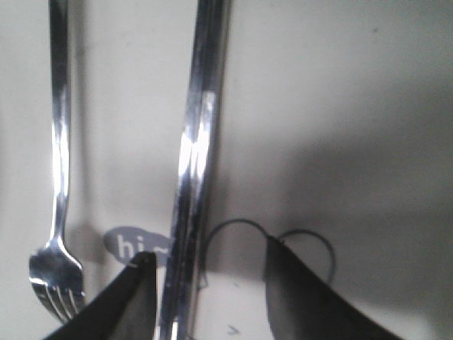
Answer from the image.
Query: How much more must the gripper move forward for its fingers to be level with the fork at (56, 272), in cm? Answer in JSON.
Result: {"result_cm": 2.4}
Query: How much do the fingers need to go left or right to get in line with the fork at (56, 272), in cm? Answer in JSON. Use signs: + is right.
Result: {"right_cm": -6.0}
